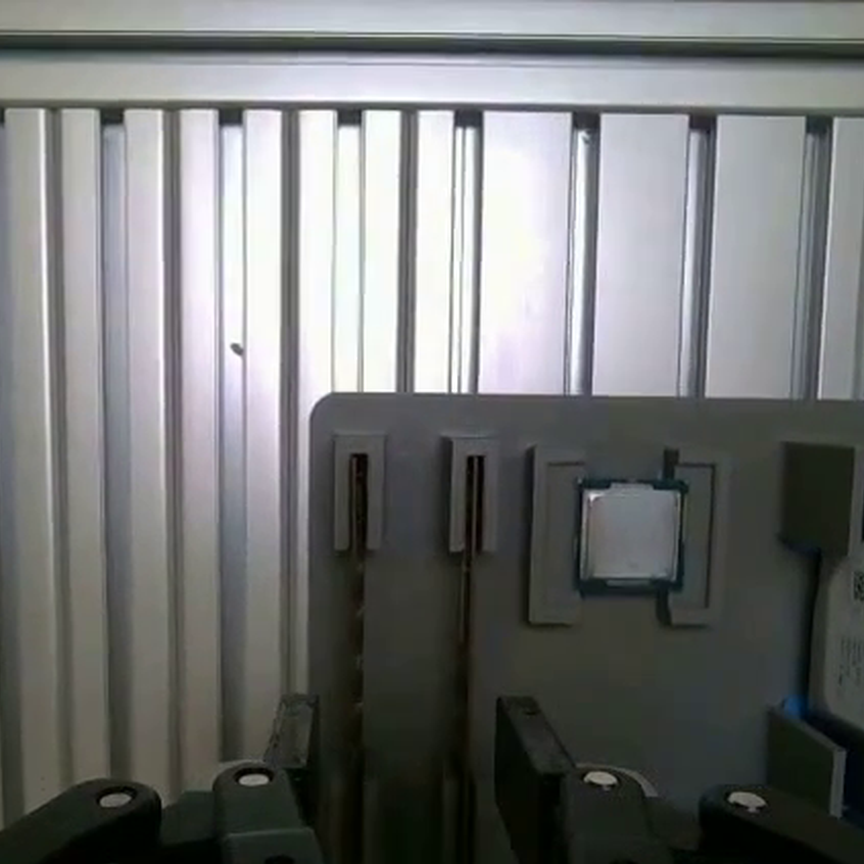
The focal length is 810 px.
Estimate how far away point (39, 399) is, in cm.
27.6
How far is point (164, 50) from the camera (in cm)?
26.7
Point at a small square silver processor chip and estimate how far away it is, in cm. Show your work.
Position in the image: (630, 519)
Endpoints: (631, 483), (631, 587)
Apparent span = 587 - 483 = 104 px
Physical span ≈ 3.4 cm
Distance from the camera = focal length * physical span / apparent span = 810 * 3.4 / 104 = 26.5 cm
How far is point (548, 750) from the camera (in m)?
0.129
